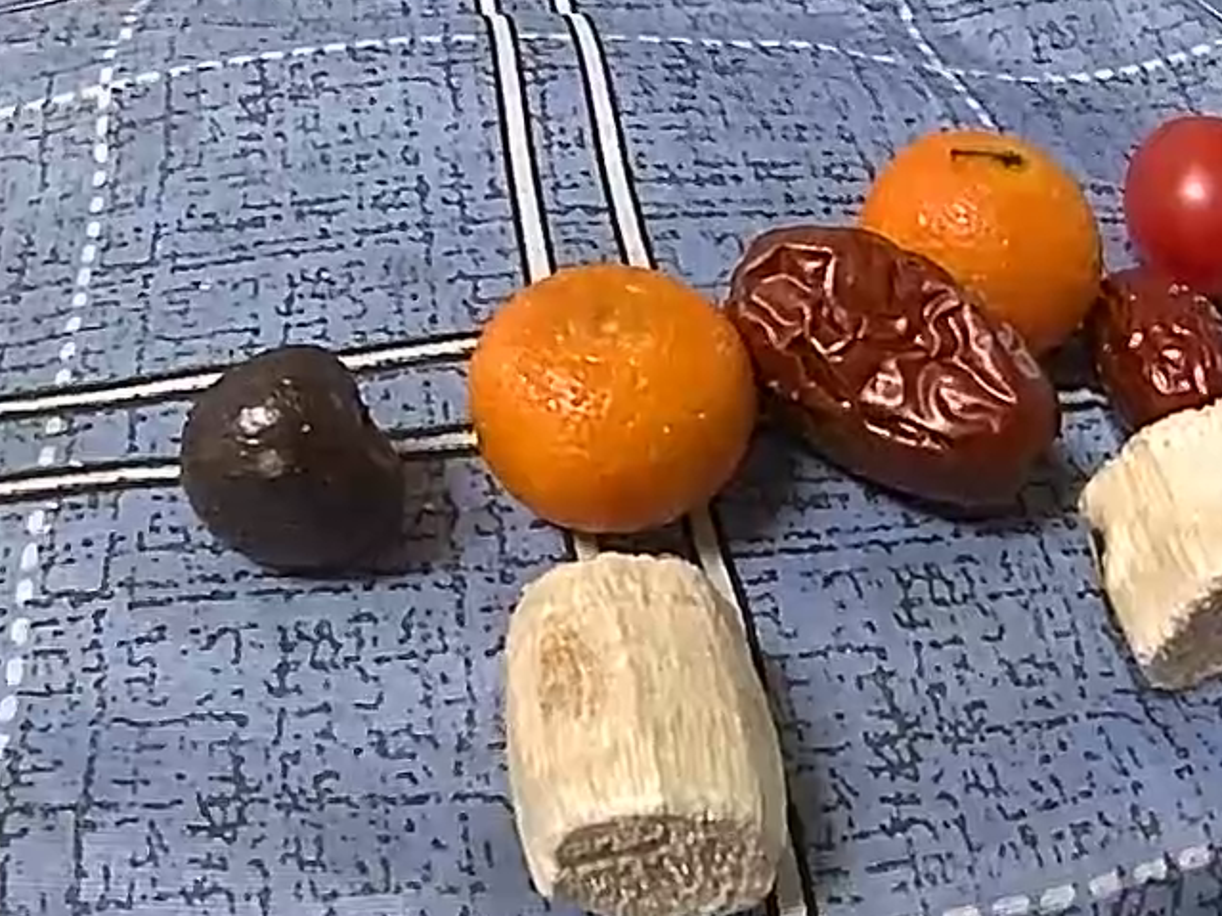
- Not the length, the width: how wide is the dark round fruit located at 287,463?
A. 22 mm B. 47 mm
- A.
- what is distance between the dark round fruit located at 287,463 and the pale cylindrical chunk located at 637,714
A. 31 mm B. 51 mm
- B.
